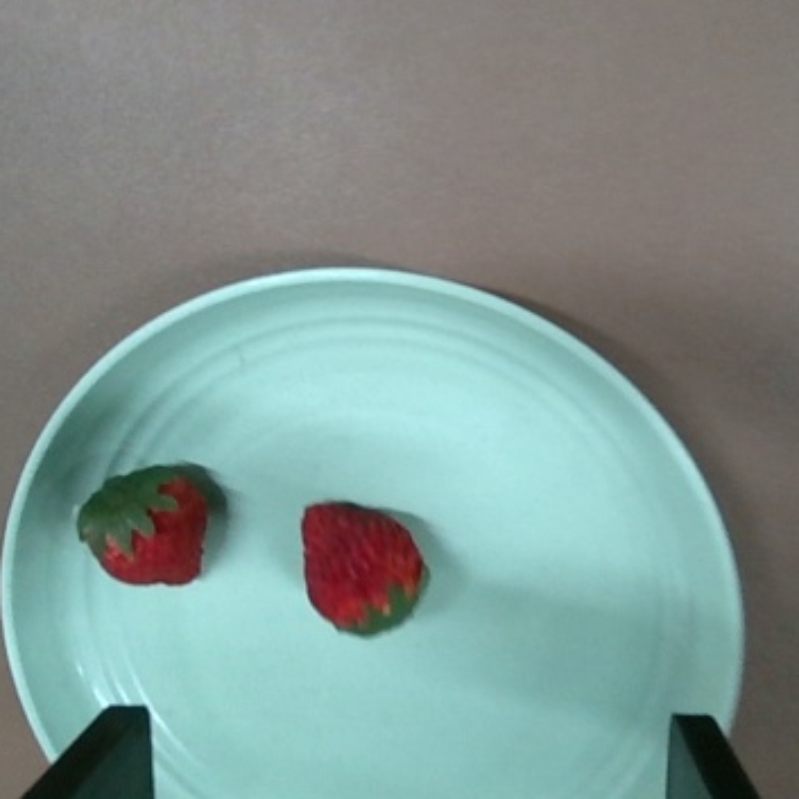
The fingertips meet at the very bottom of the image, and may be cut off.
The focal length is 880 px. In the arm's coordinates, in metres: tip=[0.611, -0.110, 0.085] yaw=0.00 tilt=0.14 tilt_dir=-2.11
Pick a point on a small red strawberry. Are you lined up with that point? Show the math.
Small red strawberry: at (365, 573)
Going straight down, the gripper lands at: (452, 585)
Error right in the image ≈ -0.019 m
Error up in the image ≈ 0.013 m
Image right, in the arm's axes = (cos(yaw), sin(yaw)) = (cos(0.00), sin(0.00)) = (1.000, 0.000)
Image up, in the arm's axes = (-sin(yaw), cos(yaw)) = (0.000, 1.000)
Move = error right × image right + error up × image up = -0.019 × (1.000, 0.000) + 0.013 × (0.000, 1.000) = (-0.019, 0.013) m
Goal = tip + move = (0.611, -0.110) + (-0.019, 0.013) = (0.592, -0.097) m
Length of the move = √((-0.019)² + 0.013²) = 0.023 m
Lined up (within 0.02 m)? 0.023 ≥ 0.02, so no
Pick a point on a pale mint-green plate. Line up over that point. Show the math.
Pale mint-green plate: at (431, 788)
Going straight down, the gripper lands at: (452, 585)
Error right in the image ≈ -0.008 m
Error up in the image ≈ -0.066 m
Image right, in the arm's axes = (cos(yaw), sin(yaw)) = (cos(0.00), sin(0.00)) = (1.000, 0.000)
Image up, in the arm's axes = (-sin(yaw), cos(yaw)) = (0.000, 1.000)
Move = error right × image right + error up × image up = -0.008 × (1.000, 0.000) + (-0.066) × (0.000, 1.000) = (-0.008, -0.066) m
Goal = tip + move = (0.611, -0.110) + (-0.008, -0.066) = (0.603, -0.176) m
Length of the move = √((-0.008)² + (-0.066)²) = 0.066 m
Lined up before the move (within 0.02 m)? 0.066 ≥ 0.02, so no
